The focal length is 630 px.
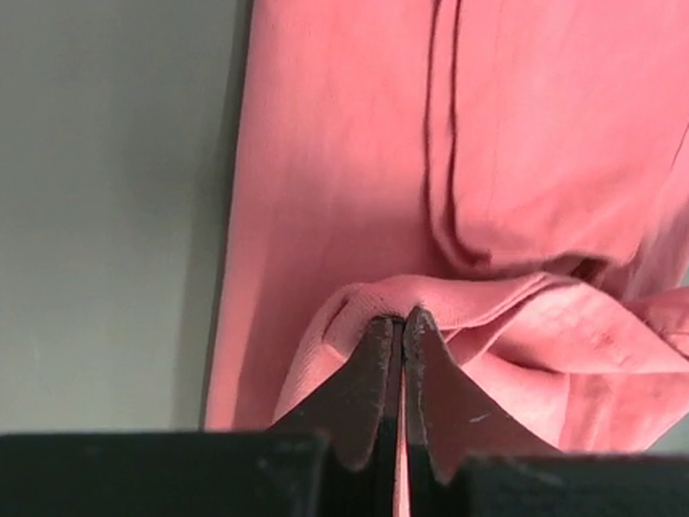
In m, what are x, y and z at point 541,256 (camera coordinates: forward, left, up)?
(0.222, -0.071, 0.001)

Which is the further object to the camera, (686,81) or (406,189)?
(686,81)

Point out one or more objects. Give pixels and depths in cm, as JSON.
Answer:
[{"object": "pink t-shirt", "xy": [569, 66], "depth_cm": 19.2}]

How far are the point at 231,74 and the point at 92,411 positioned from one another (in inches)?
3.66

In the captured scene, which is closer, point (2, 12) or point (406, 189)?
point (2, 12)

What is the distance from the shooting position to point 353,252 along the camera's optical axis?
0.602ft

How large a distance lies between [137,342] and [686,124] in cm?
22.2

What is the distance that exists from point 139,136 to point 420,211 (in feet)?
0.283

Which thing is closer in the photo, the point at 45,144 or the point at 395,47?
the point at 45,144

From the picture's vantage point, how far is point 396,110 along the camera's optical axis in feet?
0.552

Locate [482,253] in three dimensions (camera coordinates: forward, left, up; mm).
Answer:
(206, -46, 2)

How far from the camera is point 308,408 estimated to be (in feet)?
0.293

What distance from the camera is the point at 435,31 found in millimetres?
161

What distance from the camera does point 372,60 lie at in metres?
0.157

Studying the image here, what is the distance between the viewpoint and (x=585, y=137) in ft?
0.698

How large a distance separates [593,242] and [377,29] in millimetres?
131

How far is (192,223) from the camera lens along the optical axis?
0.513ft

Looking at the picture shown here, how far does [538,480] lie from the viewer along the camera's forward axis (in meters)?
0.032
